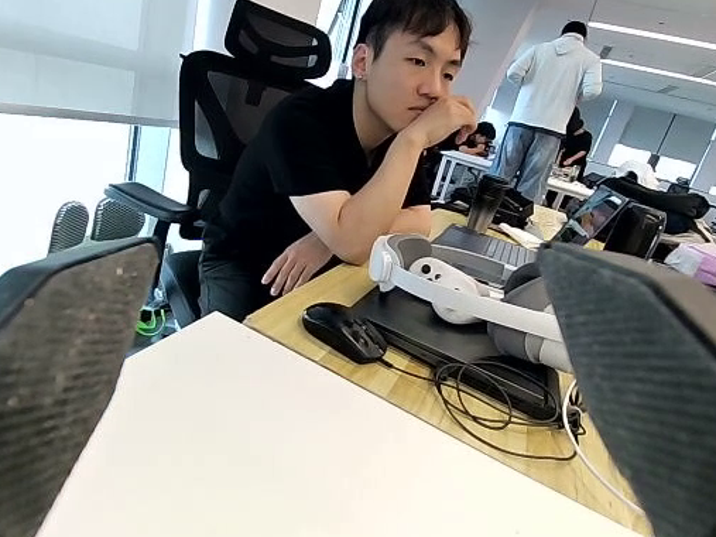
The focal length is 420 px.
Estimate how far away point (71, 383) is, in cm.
6.8
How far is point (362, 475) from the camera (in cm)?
32.3
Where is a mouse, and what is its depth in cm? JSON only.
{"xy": [345, 332], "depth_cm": 47.6}
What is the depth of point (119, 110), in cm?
135.1
